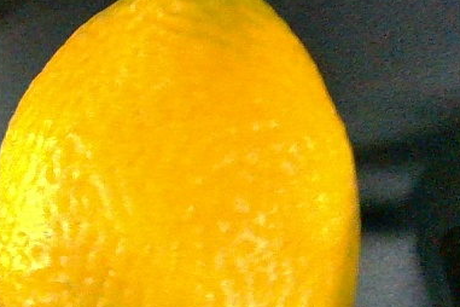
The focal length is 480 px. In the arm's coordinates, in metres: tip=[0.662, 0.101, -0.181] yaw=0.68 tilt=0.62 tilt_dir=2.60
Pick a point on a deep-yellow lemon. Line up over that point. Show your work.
Deep-yellow lemon: at (178, 204)
Going straight down, the gripper lands at: (233, 244)
Gap right in the image ≈ -0.001 m
Gap up in the image ≈ 0.011 m
Image right, in the arm's axes = (cos(yaw), sin(yaw)) = (cos(0.68), sin(0.68)) = (0.778, 0.629)
Image up, in the arm's axes = (-sin(yaw), cos(yaw)) = (-0.629, 0.778)
Move = gap right × image right + gap up × image up = -0.001 × (0.778, 0.629) + 0.011 × (-0.629, 0.778) = (-0.008, 0.008) m
Target = tip + move = (0.662, 0.101) + (-0.008, 0.008) = (0.654, 0.109) m
Length of the move = √((-0.008)² + 0.008²) = 0.011 m
Lined up already (within 0.02 m)? 0.011 < 0.02, so yes
